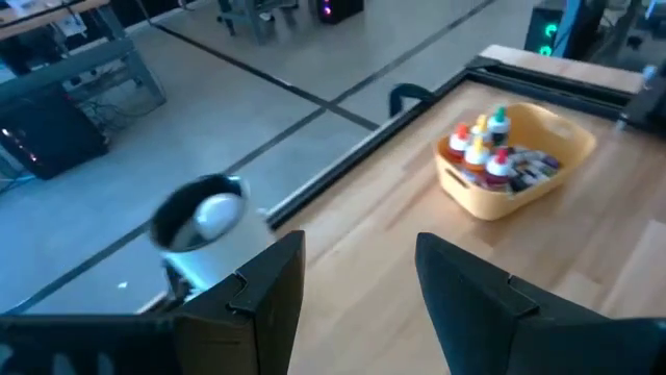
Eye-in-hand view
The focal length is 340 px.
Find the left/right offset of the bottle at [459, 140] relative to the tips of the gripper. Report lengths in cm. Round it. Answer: It comes to 17 centimetres to the right.
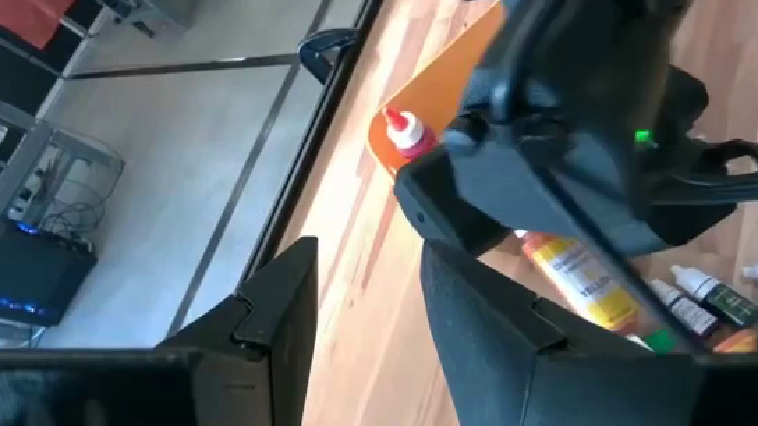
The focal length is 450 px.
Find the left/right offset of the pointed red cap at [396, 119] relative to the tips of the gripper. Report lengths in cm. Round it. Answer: It comes to 4 centimetres to the right.
